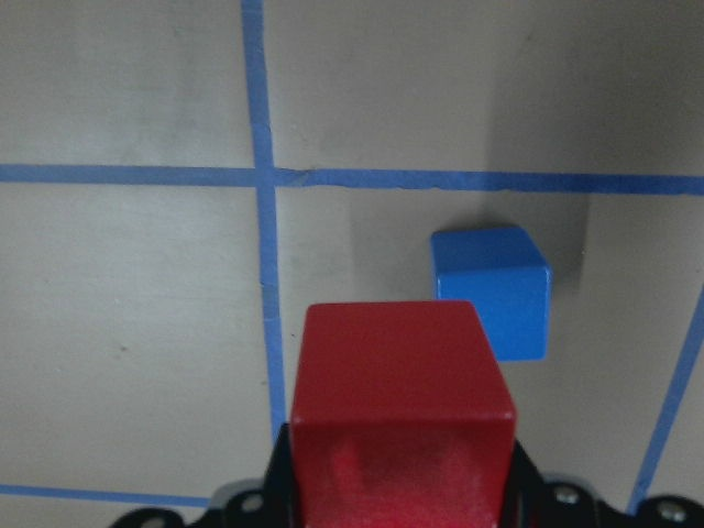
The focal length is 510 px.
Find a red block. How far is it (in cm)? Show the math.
Location: (404, 417)
Endpoints: (293, 414), (515, 414)
Size in the image = 515 - 293 = 222 px
Actual size: about 4.8 cm
Distance from the camera = focal length * actual size / size in the image = 510 * 4.8 / 222 = 11.0 cm
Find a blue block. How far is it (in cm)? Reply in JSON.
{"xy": [492, 268], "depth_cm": 22.4}
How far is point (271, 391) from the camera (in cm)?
32.0
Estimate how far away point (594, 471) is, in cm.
33.1
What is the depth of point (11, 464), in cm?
36.2
